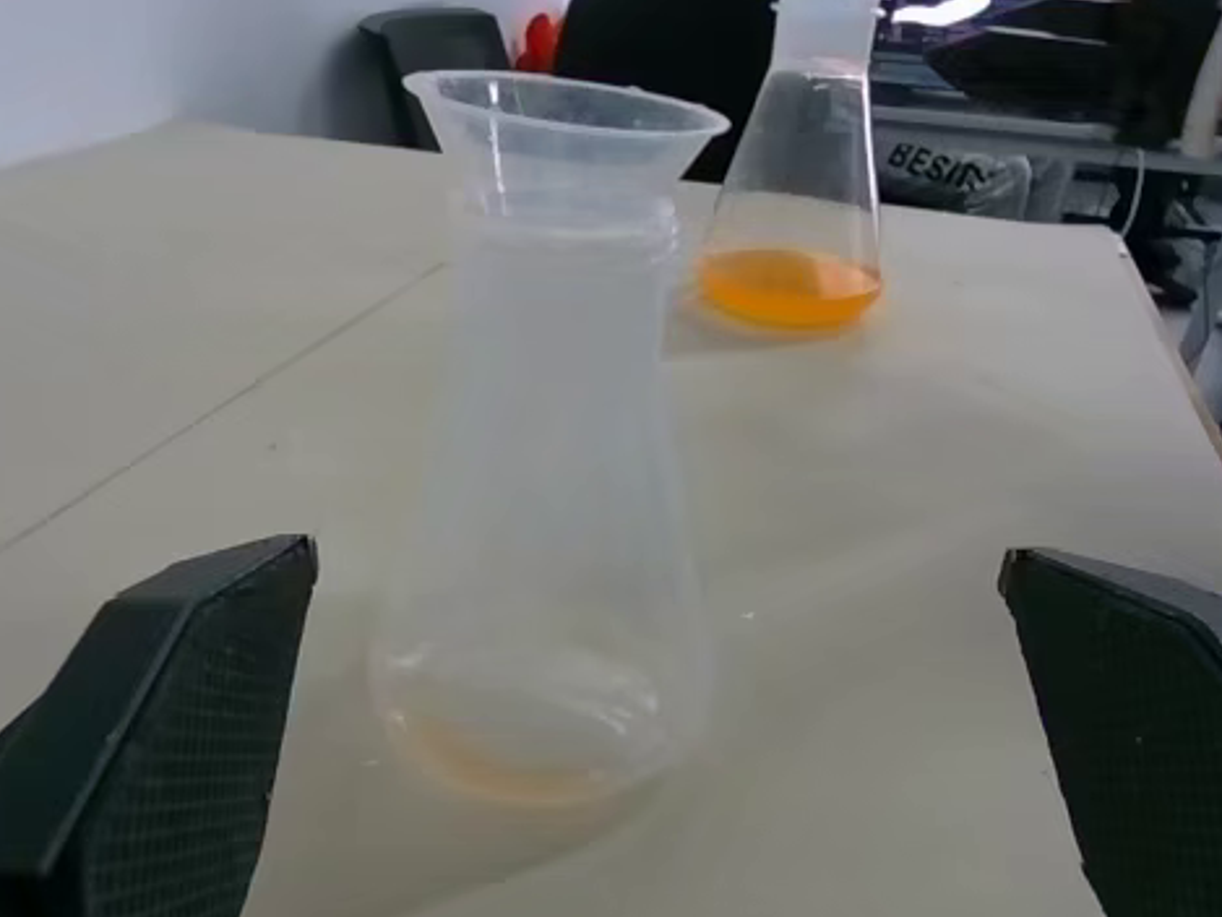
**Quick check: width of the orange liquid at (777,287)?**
3.8 cm.

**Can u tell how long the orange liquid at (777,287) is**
8.7 cm.

